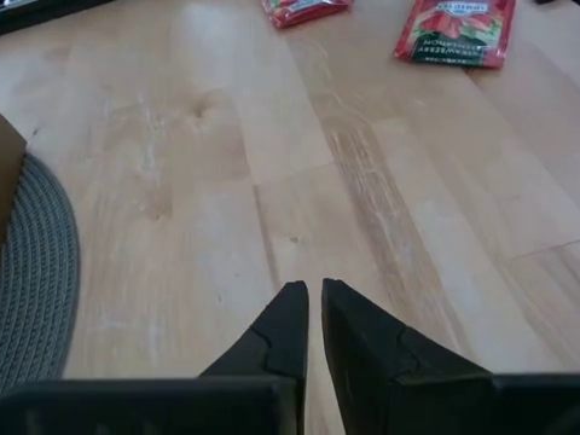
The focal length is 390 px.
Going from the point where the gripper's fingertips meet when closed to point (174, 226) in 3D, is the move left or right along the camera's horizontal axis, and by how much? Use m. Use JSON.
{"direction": "left", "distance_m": 0.068}

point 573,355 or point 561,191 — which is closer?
point 573,355

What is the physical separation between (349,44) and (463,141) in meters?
0.120

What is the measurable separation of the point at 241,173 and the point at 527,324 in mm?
154

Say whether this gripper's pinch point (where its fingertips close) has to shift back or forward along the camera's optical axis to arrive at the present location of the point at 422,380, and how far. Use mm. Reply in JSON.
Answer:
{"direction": "back", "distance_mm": 55}

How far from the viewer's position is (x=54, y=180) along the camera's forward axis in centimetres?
24.7

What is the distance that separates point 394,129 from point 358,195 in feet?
0.165

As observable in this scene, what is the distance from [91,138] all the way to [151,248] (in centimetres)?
11.8

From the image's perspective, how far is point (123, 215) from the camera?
22.1 centimetres

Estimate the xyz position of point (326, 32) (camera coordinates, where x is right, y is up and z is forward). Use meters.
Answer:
(0.027, 0.138, 0.294)

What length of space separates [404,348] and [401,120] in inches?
7.22

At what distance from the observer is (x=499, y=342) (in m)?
0.149

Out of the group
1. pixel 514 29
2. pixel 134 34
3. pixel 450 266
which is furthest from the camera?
pixel 134 34

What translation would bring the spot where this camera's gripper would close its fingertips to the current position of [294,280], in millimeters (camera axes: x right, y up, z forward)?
(-4, -9, 69)

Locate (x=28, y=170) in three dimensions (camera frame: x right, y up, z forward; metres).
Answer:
(-0.177, 0.032, 0.256)

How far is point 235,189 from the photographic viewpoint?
0.218 meters

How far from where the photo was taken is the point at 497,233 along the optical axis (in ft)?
0.577

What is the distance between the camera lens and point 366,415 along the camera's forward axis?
71mm

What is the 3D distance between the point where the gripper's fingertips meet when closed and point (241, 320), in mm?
72

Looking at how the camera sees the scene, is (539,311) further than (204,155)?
No

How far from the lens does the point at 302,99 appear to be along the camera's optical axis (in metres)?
0.253

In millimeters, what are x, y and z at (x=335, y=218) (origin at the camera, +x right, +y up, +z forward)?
(22, 0, 195)

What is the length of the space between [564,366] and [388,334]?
0.110 meters

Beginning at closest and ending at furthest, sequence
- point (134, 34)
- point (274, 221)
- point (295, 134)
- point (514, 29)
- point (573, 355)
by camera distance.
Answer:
point (573, 355), point (274, 221), point (295, 134), point (514, 29), point (134, 34)

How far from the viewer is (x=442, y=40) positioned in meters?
0.255

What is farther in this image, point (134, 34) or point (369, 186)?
point (134, 34)

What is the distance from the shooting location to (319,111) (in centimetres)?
24.3
